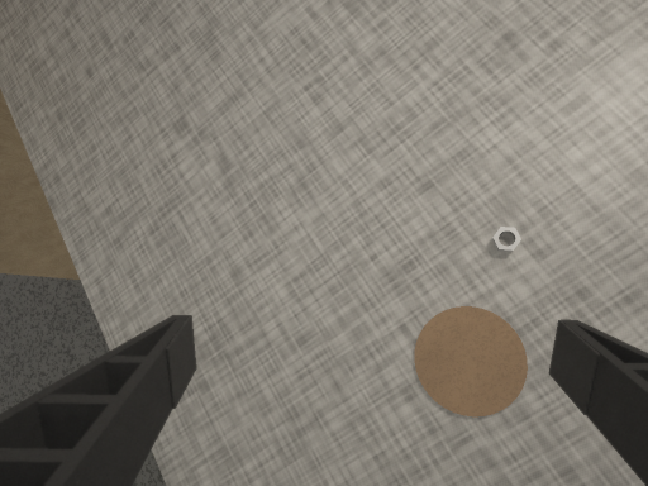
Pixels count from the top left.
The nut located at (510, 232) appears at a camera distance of 352 millimeters.
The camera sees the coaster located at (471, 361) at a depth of 349 millimeters.
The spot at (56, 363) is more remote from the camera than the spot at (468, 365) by 1097 millimeters.
